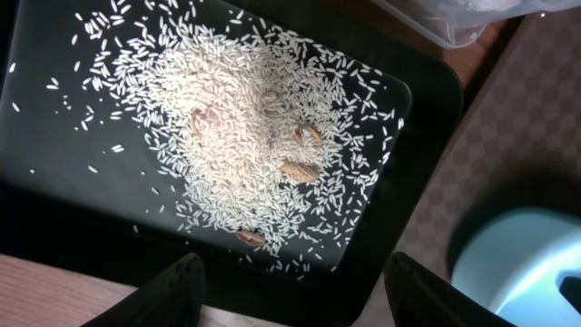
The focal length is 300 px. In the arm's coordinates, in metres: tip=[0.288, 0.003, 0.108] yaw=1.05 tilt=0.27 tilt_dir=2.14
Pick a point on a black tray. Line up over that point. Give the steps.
Black tray: pixel (71, 237)
Where the gripper would land: (270, 177)
Offset right in the picture: about -0.126 m
Offset up in the picture: about -0.033 m
Picture right, in the arm's axes = (cos(yaw), sin(yaw)) = (cos(1.05), sin(1.05)) = (0.498, 0.867)
Picture up, in the arm's axes = (-sin(yaw), cos(yaw)) = (-0.867, 0.498)
Move = offset right * picture right + offset up * picture up = -0.126 * (0.498, 0.867) + (-0.033) * (-0.867, 0.498) = (-0.034, -0.126) m
Target = tip + move = (0.288, 0.003) + (-0.034, -0.126) = (0.254, -0.123) m
Length of the move = sqrt((-0.034)^2 + (-0.126)^2) = 0.131 m
Lined up before the move (within 0.02 m)? 0.131 >= 0.02, so no
